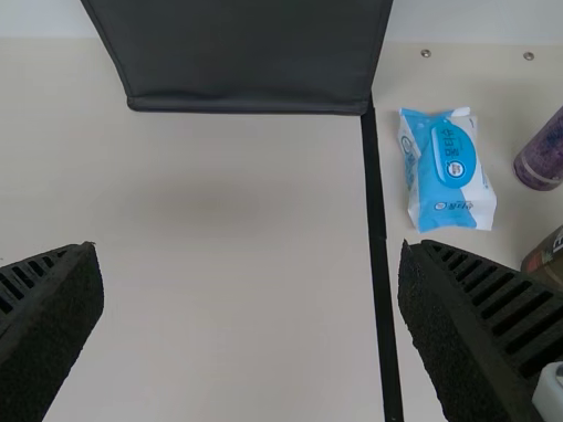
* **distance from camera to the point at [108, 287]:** 0.443 meters
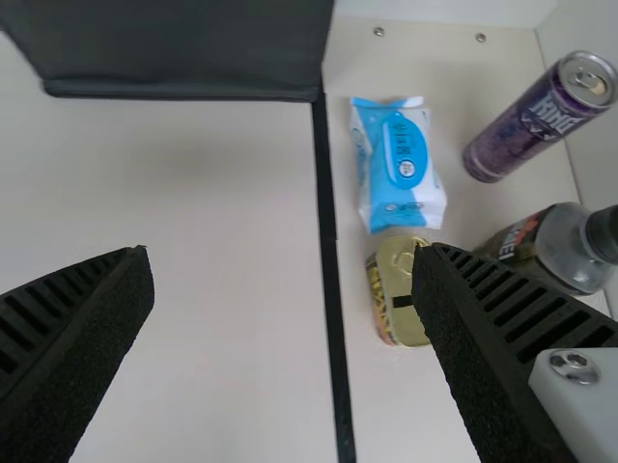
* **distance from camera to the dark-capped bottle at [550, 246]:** 0.289 meters
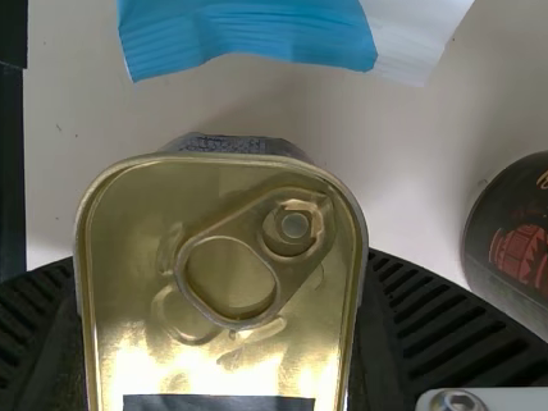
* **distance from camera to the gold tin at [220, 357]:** 0.096 meters
